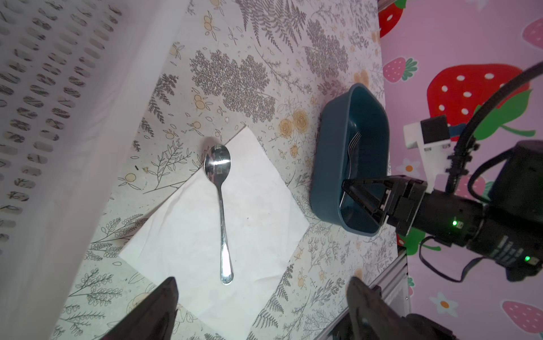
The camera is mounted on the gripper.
Query: Moving sideways, through which edge could the white paper napkin at 181,235 leave the frame only after the longer trip: right or left?
Result: right
Query: In a horizontally flipped, selfie-style version of this photo, is the white perforated basket at 58,88 on the left or right?
Result: right
